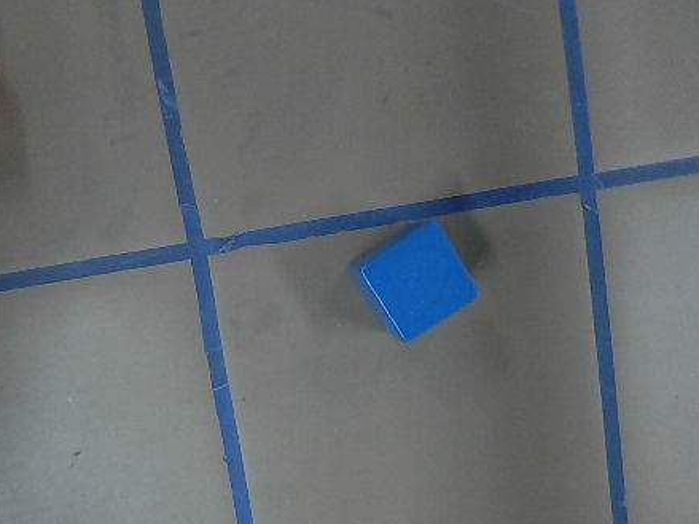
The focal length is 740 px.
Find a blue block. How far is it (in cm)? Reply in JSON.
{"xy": [417, 281], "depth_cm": 39.8}
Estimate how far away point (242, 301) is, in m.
0.445
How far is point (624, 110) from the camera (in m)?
0.440
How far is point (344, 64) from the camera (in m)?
0.428
